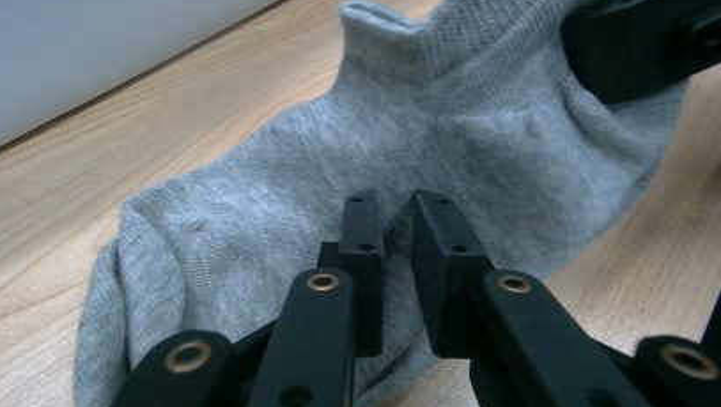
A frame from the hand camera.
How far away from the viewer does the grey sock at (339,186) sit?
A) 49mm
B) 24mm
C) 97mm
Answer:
C
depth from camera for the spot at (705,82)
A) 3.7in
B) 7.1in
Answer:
B
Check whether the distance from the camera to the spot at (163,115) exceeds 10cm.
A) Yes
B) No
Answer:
A
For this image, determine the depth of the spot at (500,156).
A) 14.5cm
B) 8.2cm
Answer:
B
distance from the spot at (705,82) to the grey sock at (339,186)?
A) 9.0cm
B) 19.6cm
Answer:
B
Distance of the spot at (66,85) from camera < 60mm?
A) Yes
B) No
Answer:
B
